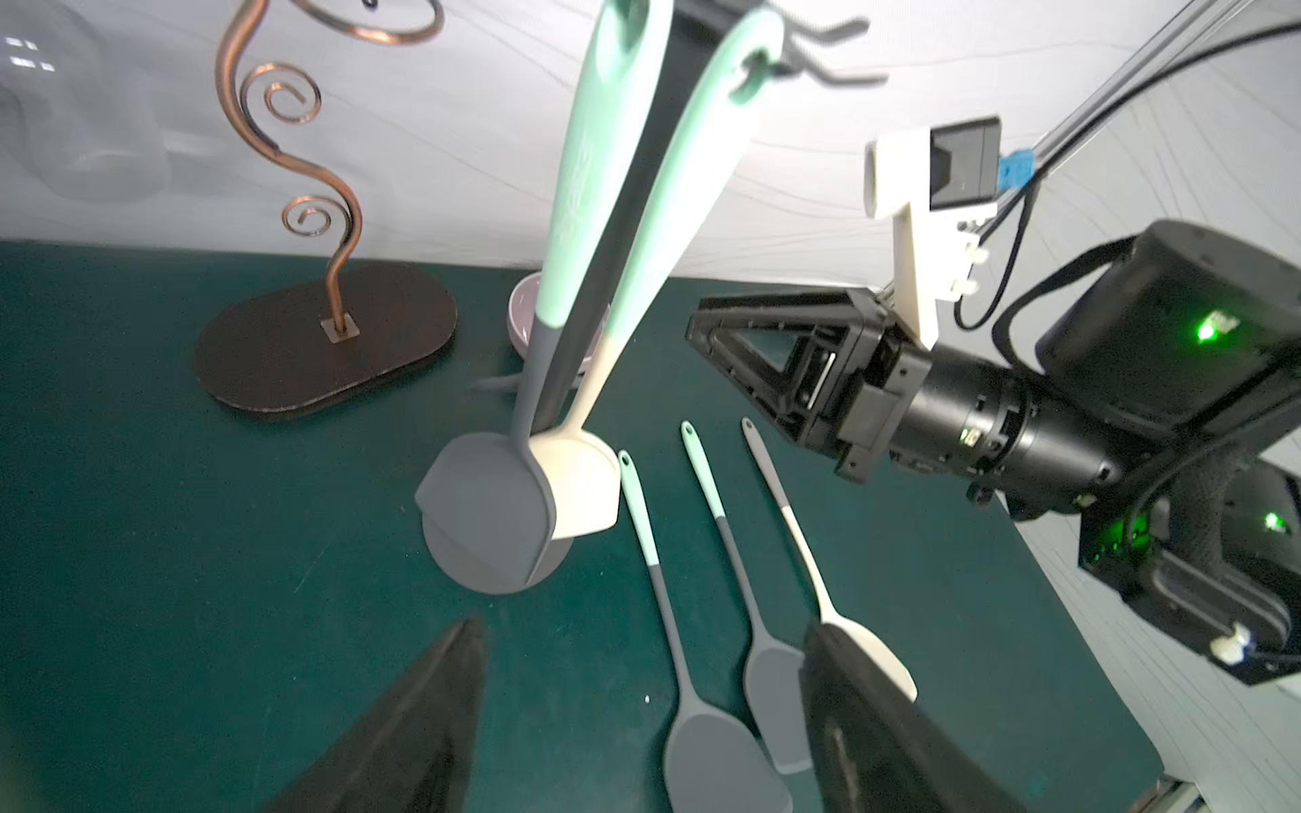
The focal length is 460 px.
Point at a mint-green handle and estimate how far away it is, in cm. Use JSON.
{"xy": [630, 35], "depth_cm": 10.5}
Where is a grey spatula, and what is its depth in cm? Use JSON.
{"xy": [720, 777], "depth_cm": 36.3}
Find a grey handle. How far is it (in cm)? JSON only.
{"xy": [752, 442], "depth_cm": 56.2}
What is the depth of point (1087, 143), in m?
0.619
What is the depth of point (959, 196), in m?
0.179
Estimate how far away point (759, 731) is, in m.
0.401
